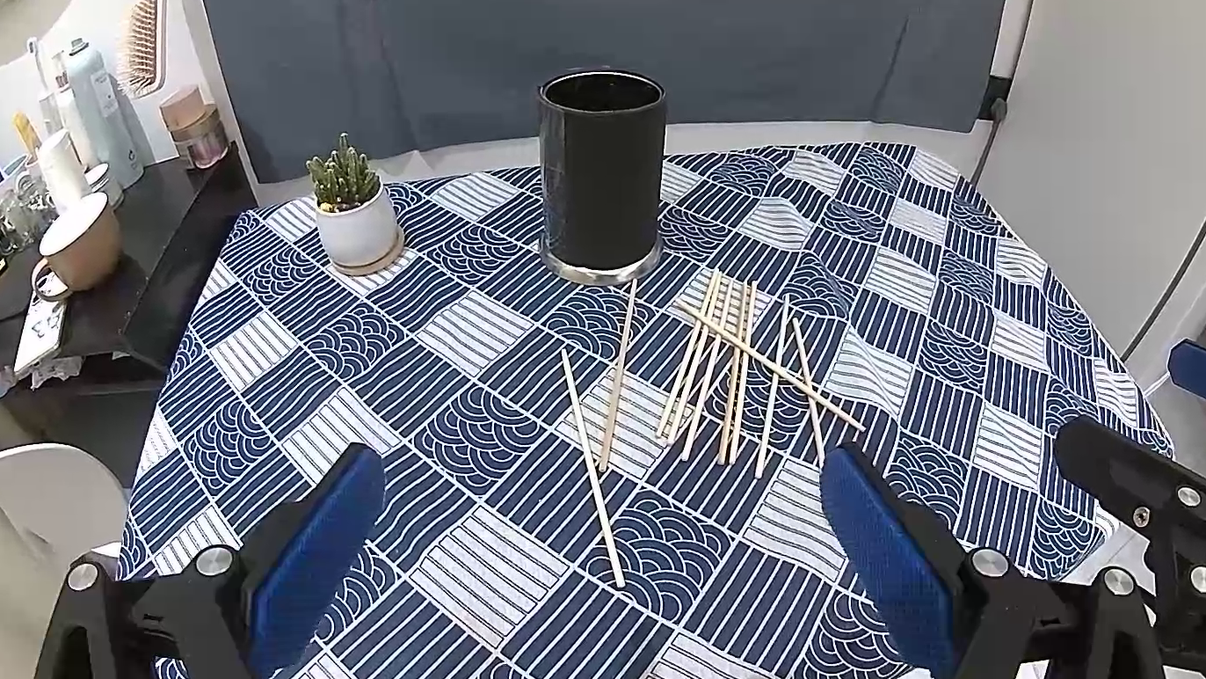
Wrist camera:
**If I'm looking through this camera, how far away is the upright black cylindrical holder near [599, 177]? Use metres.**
The depth is 0.418m.

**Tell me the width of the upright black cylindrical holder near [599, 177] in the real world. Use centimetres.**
About 9.7cm across.

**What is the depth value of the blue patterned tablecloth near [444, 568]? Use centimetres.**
The camera is 29.1cm from the blue patterned tablecloth near [444, 568].

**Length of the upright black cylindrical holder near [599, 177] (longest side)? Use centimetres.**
Roughly 19.4cm.

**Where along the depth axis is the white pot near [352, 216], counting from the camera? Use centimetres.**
Maybe 44.5cm.

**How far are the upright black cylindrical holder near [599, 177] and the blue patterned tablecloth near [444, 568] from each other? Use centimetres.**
Close to 30.4cm.

